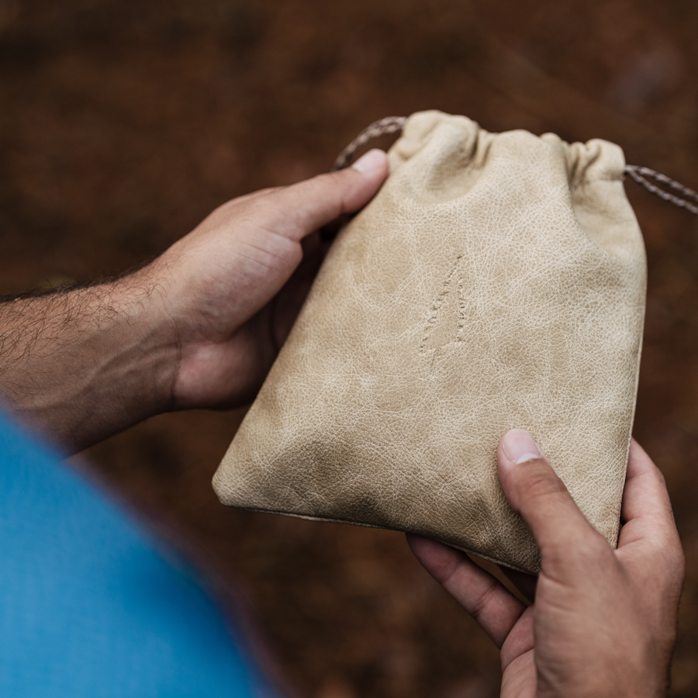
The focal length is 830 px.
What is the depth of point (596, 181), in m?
0.41
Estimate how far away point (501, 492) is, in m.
0.37
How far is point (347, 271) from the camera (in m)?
0.40
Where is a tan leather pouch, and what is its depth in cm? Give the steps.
Position in the image: (458, 344)
Edge pixels: (328, 518), (610, 146)
Size in pixels = √((610 - 328)² + (518 - 146)²) = 467 px
True size ≈ 21.5 cm
Distance from the camera = focal length × true size / size in pixels = 830 × 21.5 / 467 = 38.2 cm
